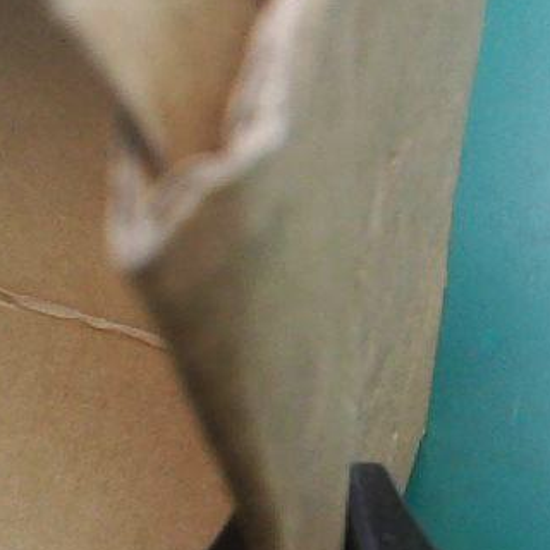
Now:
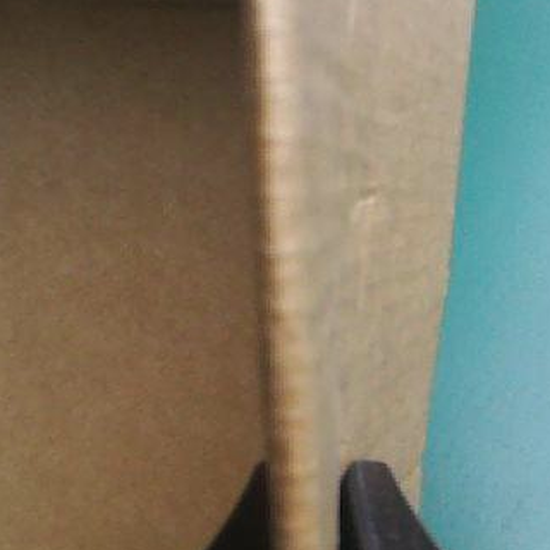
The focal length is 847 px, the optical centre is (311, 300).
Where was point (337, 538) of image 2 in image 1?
on the gripper
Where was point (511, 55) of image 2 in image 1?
out of view
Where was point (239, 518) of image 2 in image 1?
on the gripper
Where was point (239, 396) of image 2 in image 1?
out of view
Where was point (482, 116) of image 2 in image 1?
out of view
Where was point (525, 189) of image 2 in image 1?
out of view
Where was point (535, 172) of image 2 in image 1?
out of view
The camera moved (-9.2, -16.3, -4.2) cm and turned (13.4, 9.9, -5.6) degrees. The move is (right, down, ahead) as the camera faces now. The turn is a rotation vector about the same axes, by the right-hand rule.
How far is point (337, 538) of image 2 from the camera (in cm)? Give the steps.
Match in image 1: it moves with the camera, so can't triangulate
Depth ≈ 10.0 cm
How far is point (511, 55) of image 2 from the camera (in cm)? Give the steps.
Match in image 1: out of view, so can't triangulate
Depth ≈ 46.6 cm
